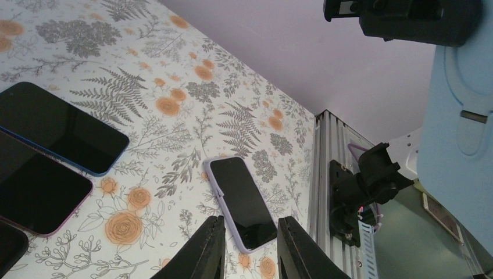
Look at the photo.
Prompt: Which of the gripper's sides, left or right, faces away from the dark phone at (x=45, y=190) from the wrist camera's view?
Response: Right

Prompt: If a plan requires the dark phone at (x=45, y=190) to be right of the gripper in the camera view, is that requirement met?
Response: No

